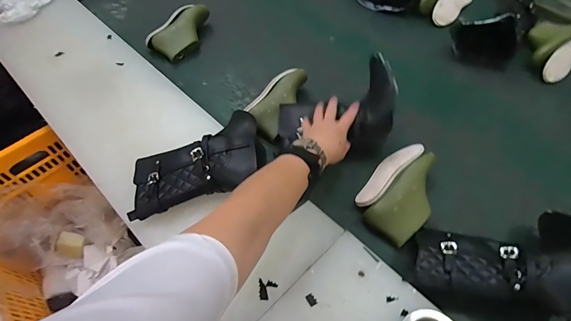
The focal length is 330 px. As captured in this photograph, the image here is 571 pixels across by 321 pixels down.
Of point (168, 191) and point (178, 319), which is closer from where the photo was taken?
point (178, 319)

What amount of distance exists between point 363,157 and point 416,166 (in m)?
0.094

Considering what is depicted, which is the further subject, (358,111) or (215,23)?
(215,23)

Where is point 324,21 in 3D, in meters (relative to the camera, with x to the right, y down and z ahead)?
(0.105, -0.378, 0.930)

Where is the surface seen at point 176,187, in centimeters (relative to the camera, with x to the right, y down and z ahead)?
(-17.8, 4.5, 52.6)

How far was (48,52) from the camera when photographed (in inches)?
29.85

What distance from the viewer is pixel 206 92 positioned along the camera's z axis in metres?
0.757

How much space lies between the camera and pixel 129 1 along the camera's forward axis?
3.243 ft

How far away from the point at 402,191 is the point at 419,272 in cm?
13.7

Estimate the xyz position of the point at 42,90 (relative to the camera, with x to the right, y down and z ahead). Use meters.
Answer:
(-0.514, -0.148, 0.680)

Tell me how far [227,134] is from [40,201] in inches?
23.84

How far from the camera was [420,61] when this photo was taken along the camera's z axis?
854mm

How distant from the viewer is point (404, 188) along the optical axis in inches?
22.27

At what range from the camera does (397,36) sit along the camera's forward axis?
2.973 feet

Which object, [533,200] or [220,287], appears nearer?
[220,287]

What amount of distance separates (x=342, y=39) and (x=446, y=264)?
62.9cm

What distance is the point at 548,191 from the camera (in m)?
0.636

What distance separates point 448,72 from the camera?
2.704 ft

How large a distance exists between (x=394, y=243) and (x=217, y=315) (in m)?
0.381

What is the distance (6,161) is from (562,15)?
1413 mm

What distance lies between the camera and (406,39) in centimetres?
89.6

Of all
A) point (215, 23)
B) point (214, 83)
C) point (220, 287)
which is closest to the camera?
point (220, 287)

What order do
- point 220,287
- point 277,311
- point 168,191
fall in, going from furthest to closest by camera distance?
point 168,191 → point 277,311 → point 220,287
